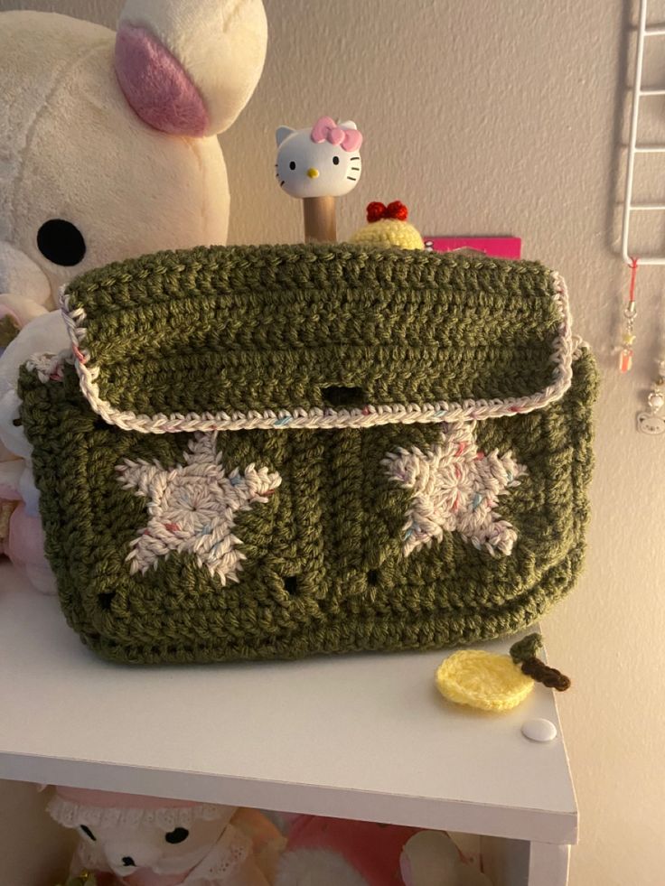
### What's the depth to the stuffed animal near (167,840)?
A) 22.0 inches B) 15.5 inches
A)

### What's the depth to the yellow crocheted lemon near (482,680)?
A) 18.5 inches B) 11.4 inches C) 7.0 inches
A)

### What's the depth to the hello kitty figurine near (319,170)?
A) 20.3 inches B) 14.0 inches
A)

